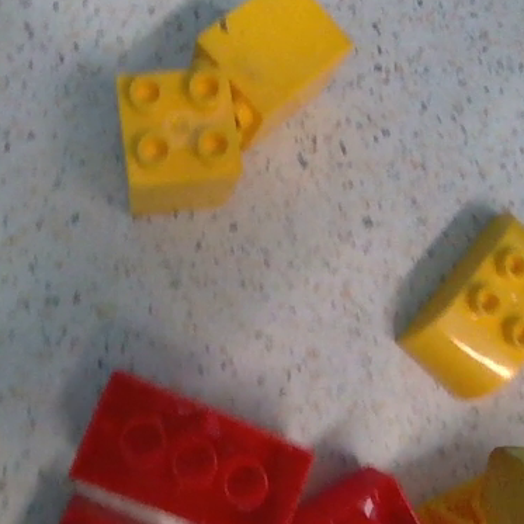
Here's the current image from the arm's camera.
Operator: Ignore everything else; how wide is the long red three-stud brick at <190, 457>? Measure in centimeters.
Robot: roughly 3.1cm
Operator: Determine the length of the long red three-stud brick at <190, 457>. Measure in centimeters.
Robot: I'd put the long red three-stud brick at <190, 457> at 6.3cm.
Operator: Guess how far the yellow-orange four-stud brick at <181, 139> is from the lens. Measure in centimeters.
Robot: About 14.9cm from the camera.
